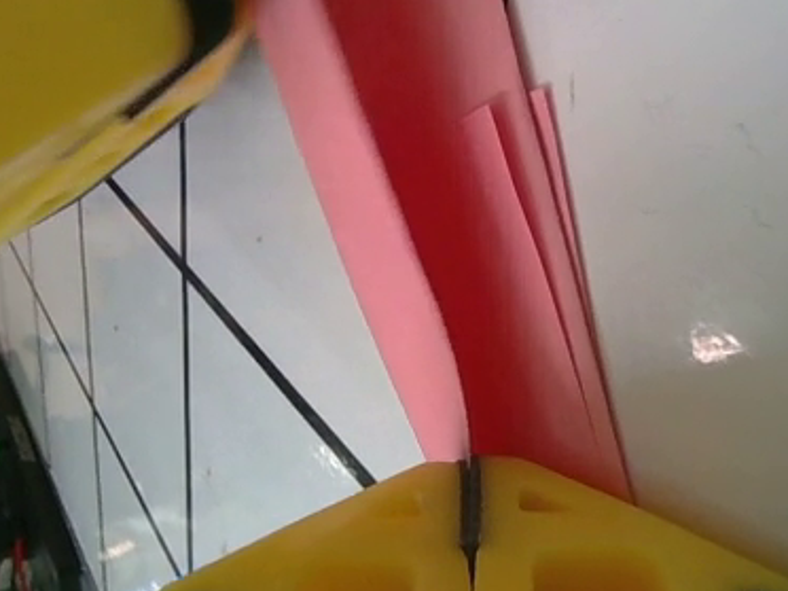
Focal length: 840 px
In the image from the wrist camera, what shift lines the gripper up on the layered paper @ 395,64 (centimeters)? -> 0.9 centimeters to the left and 4.4 centimeters up.
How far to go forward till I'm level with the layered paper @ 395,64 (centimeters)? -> 2.3 centimeters.
